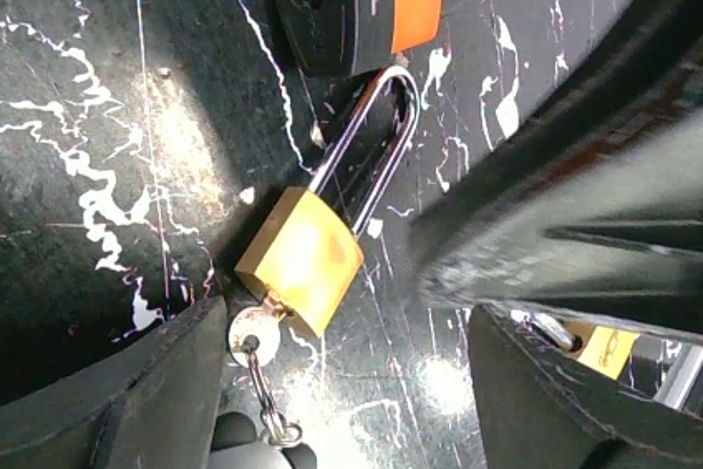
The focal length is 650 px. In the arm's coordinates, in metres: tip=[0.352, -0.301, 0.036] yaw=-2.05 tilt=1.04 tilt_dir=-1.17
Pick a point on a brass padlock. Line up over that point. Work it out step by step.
Brass padlock: pixel (304, 261)
Going straight down, the gripper lands at: (312, 310)
Gap right in the image ≈ -0.002 m
Gap up in the image ≈ 0.012 m
Image right, in the arm's axes = (cos(yaw), sin(yaw)) = (cos(-2.05), sin(-2.05)) = (-0.461, -0.887)
Image up, in the arm's axes = (-sin(yaw), cos(yaw)) = (0.887, -0.461)
Move = gap right × image right + gap up × image up = -0.002 × (-0.461, -0.887) + 0.012 × (0.887, -0.461) = (0.012, -0.004) m
New position = tip + move = (0.352, -0.301) + (0.012, -0.004) = (0.364, -0.305) m
Length of the move = √(0.012² + (-0.004)²) = 0.013 m
Lined up already (within 0.02 m)? 0.013 < 0.02, so yes
